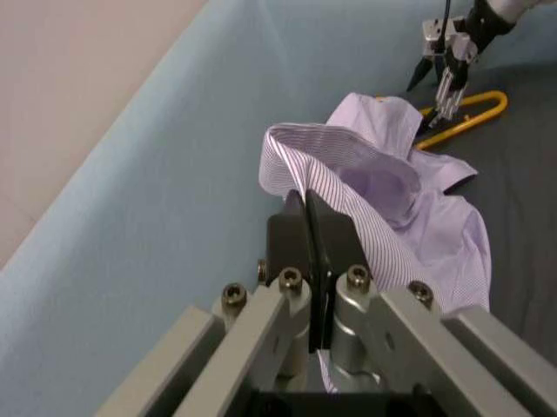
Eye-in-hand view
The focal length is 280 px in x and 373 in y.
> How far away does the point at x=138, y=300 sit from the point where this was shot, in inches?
Around 18.1 in
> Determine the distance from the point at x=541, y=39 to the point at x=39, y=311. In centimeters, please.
Around 88.6 cm
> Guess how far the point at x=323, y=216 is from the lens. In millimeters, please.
Around 121 mm
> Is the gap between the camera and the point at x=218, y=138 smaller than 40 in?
Yes
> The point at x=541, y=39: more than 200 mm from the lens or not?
Yes
